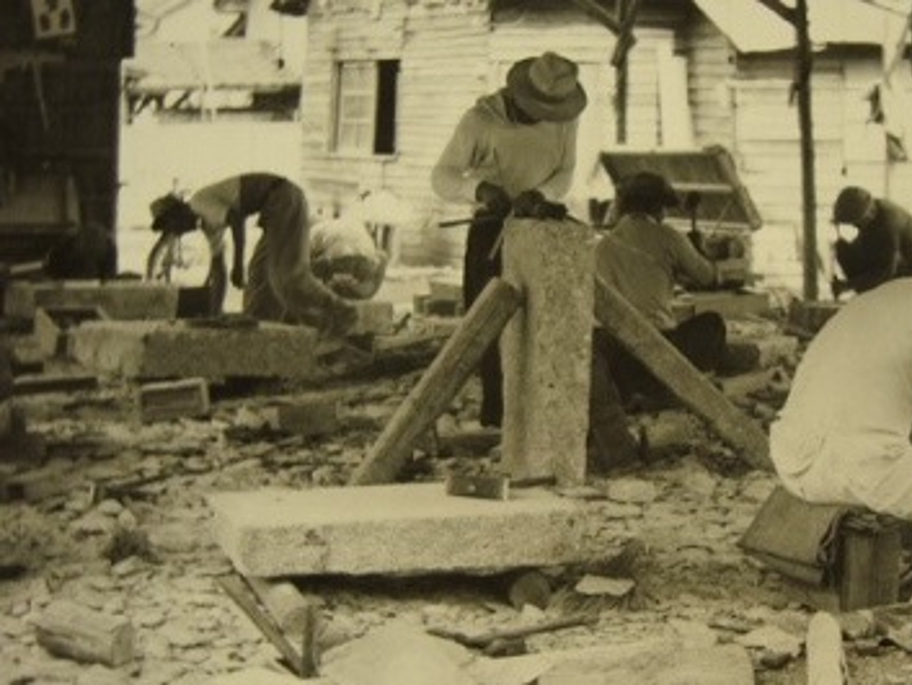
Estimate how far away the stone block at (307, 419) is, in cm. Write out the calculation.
Edges: (274, 419), (339, 415)
True size: about 29.5 cm
Size in pixels = sqrt((339 - 274)^2 + (419 - 415)^2) = 65 px
Focal length: about 1490 px
Distance from the camera = focal length * true size / size in pixels = 1490 * 29.5 / 65 = 676.2 cm
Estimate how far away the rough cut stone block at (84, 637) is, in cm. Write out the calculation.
Edges: (34, 621), (134, 651)
True size: about 27.4 cm
Size in pixels = sqrt((134 - 34)^2 + (651 - 621)^2) = 104 px
Distance from the camera = focal length * true size / size in pixels = 1490 * 27.4 / 104 = 392.6 cm
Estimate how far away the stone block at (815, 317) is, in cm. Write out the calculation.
Edges: (790, 303), (844, 303)
True size: about 34.2 cm
Size in pixels = 844 - 790 = 54 px
Distance from the camera = focal length * true size / size in pixels = 1490 * 34.2 / 54 = 943.7 cm
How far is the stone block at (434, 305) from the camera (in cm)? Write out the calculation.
Edges: (413, 304), (461, 308)
True size: about 32.1 cm
Size in pixels = sqrt((461 - 413)^2 + (308 - 304)^2) = 48 px
Distance from the camera = focal length * true size / size in pixels = 1490 * 32.1 / 48 = 996.4 cm
